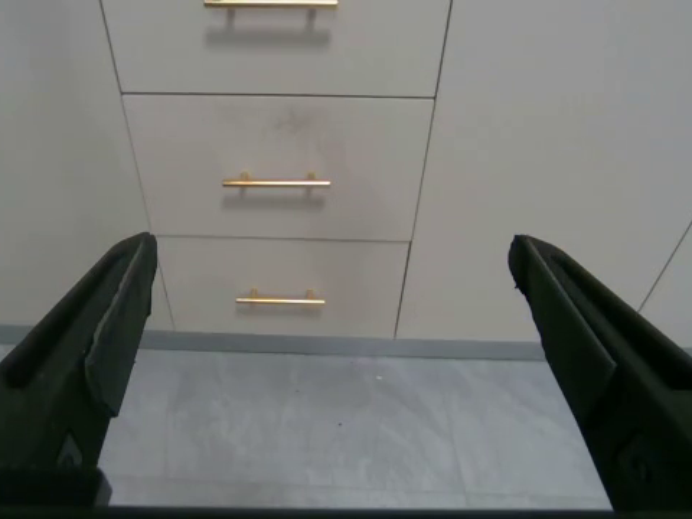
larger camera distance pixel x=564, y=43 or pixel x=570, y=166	Pixel x=570, y=166
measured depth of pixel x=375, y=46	22 in
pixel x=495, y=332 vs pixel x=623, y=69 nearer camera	Pixel x=623, y=69
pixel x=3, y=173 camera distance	26 in
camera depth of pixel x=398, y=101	24 in
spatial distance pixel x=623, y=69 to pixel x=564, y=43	3 in
